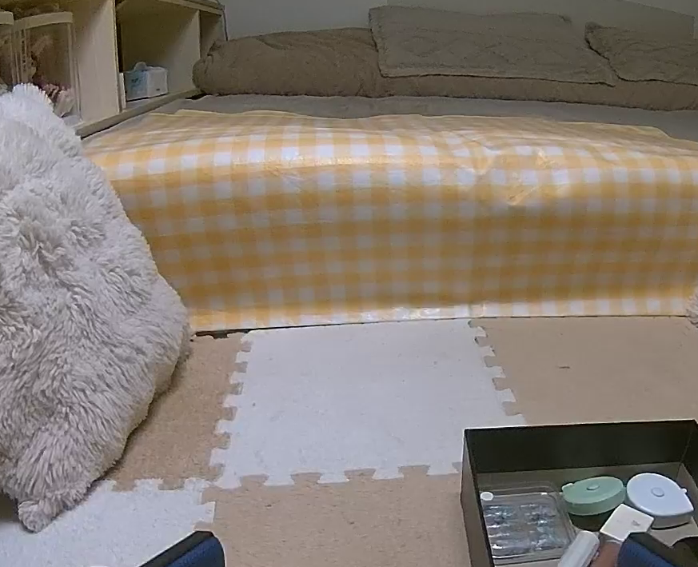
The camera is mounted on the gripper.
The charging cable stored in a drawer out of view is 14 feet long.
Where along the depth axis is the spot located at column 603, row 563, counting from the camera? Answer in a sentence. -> The spot located at column 603, row 563 lies at roughly 35.0 cm from the camera.
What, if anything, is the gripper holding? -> Nothing that can be seen
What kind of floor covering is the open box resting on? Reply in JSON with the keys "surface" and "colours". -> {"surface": "interlocking puzzle-style mats", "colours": ["beige", "white"]}
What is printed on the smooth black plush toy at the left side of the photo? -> The plush item on the left is not smooth and black; it is fluffy and whitish, with no print visible.
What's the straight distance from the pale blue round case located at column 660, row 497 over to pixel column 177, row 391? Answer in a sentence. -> The straight-line distance between the pale blue round case located at column 660, row 497 and pixel column 177, row 391 is 49.7 cm.
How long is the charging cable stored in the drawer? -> The charging cable is 14 feet long.
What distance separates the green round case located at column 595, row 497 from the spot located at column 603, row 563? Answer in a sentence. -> The segment joining the green round case located at column 595, row 497 and the spot located at column 603, row 563 has a length of 6.2 cm.
